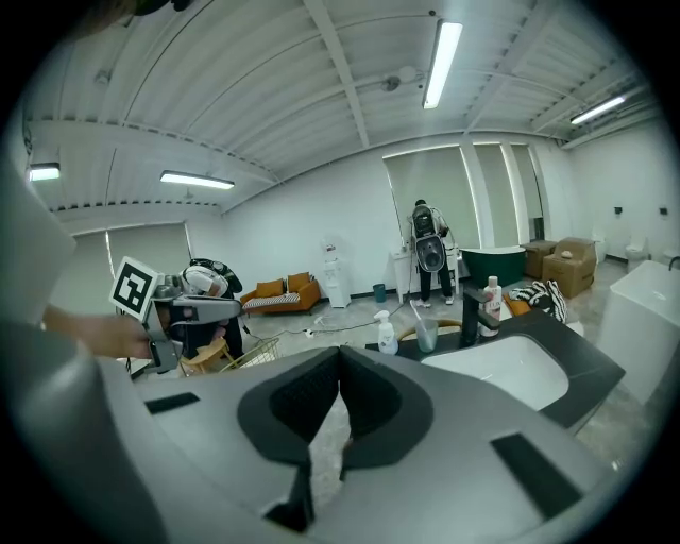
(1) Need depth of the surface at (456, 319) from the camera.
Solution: About 1643 millimetres.
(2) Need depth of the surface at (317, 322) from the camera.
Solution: About 2480 millimetres.
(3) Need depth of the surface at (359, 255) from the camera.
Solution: About 2916 millimetres.
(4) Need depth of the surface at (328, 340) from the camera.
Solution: About 1943 millimetres.
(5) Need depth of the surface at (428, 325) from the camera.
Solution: About 478 millimetres.
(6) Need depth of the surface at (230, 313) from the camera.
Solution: About 193 millimetres.
